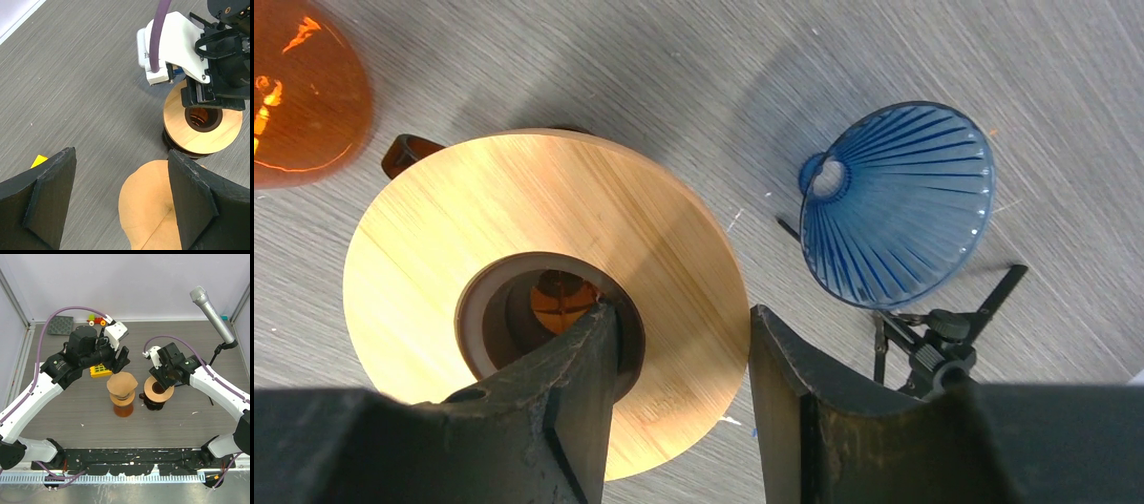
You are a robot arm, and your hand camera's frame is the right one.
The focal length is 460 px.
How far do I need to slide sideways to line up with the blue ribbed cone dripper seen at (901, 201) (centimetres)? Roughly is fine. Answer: It's 11 centimetres right.
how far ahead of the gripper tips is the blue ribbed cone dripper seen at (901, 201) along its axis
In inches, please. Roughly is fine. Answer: Estimated 4 inches.
